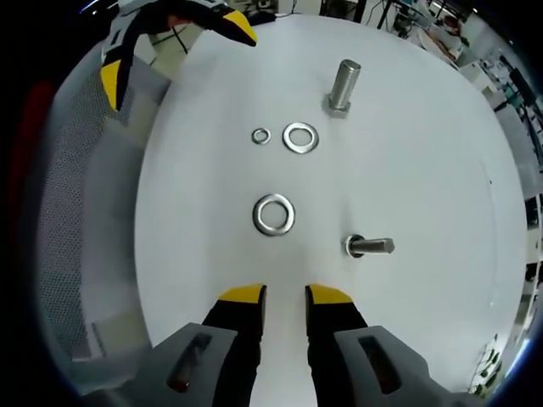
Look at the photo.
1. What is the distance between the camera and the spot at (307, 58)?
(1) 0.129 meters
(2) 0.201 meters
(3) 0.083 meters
2
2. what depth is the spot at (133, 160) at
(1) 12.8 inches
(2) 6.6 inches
2
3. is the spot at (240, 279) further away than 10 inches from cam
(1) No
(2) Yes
1
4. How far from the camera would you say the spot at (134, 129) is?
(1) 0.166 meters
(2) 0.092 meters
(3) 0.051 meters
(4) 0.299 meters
1
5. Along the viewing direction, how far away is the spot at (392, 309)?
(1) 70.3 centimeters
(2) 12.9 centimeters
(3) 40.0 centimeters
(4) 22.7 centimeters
2
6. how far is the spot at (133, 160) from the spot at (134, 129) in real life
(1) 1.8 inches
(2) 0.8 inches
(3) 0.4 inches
1
